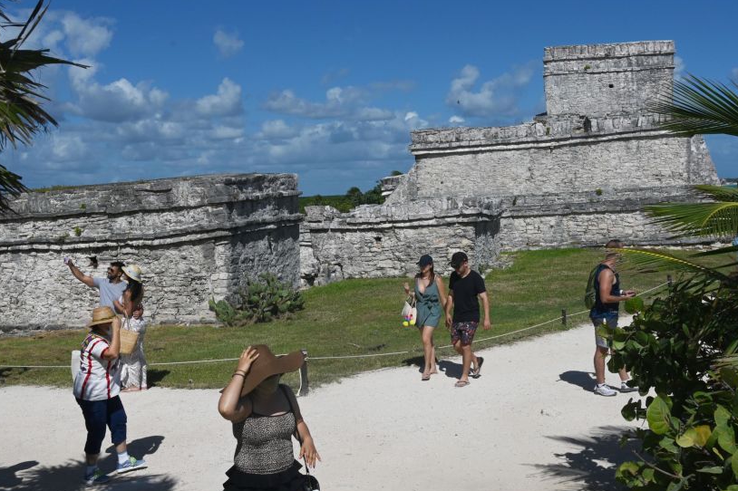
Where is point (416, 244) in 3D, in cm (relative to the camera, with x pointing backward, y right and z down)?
(-1798, 103, -3)

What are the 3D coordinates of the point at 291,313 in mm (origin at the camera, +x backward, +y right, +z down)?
(-15115, -1425, 1255)

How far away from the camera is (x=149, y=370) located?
36.3ft

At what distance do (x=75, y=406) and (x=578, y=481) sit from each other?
6030 millimetres

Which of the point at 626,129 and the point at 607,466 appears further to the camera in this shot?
the point at 626,129

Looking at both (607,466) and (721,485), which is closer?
(721,485)

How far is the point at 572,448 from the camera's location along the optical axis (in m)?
7.40

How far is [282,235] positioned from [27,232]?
15.8ft

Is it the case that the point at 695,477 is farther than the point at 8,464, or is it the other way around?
the point at 8,464

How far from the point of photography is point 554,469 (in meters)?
6.88

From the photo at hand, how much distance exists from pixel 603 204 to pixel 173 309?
12.7 meters

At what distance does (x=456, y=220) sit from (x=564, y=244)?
609cm

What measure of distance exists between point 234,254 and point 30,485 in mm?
7715

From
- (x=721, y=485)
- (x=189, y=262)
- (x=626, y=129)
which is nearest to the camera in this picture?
(x=721, y=485)

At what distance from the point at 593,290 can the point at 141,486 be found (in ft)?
17.1

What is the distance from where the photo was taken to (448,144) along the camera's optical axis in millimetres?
27337

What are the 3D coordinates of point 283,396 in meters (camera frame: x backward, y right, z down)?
(-4.83, -0.50, 0.88)

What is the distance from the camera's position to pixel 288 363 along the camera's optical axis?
481cm

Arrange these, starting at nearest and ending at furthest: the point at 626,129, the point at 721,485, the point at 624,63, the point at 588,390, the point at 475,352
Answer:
the point at 721,485 < the point at 588,390 < the point at 475,352 < the point at 626,129 < the point at 624,63

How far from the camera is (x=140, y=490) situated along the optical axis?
685cm

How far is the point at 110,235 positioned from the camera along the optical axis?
14490mm

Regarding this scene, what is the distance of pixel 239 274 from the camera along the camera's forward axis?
48.6ft

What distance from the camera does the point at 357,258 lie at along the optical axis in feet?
61.1
